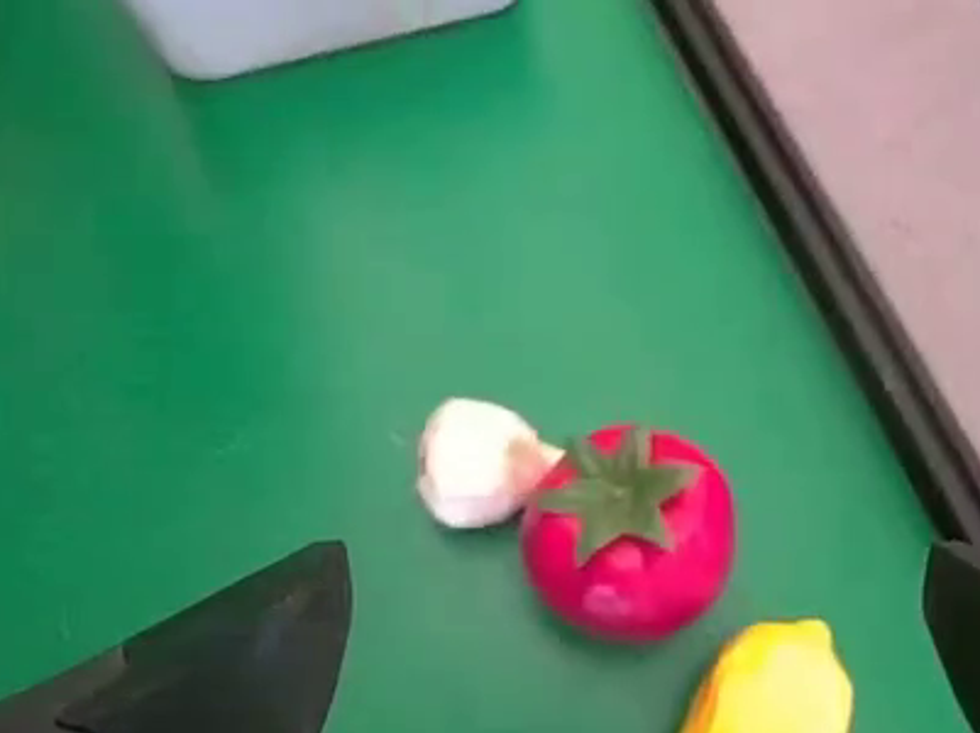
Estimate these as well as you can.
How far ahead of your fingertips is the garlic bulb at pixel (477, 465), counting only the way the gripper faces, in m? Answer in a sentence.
Counting only the direction the gripper points, the garlic bulb at pixel (477, 465) is ahead of the jaw tips by 0.15 meters.
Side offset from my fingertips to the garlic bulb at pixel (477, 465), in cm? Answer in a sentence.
To line the gripper up with the garlic bulb at pixel (477, 465), it needs to move 4 centimeters to the left.
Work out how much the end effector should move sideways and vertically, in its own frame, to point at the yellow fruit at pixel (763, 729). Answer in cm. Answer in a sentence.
The sideways and vertical offset from the gripper's axis to the yellow fruit at pixel (763, 729) is 5 centimeters to the right and 10 centimeters down.
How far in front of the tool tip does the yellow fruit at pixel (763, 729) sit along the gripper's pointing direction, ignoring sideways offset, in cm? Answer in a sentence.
The forward offset of the yellow fruit at pixel (763, 729) from the gripper's fingertips along the gripper's pointing direction is 9 centimeters.
